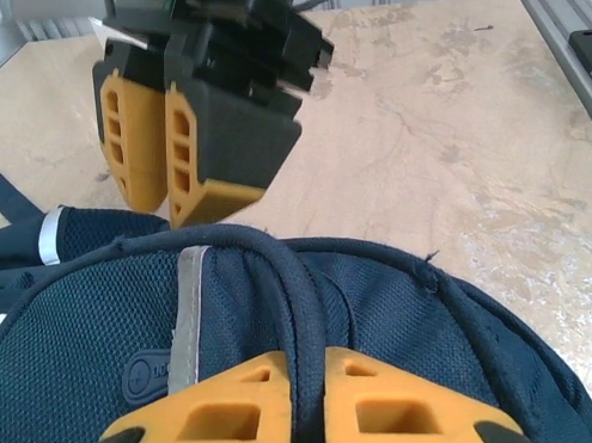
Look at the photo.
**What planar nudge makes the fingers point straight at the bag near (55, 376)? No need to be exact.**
7 centimetres left, 3 centimetres down.

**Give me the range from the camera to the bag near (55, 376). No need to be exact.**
13 centimetres.

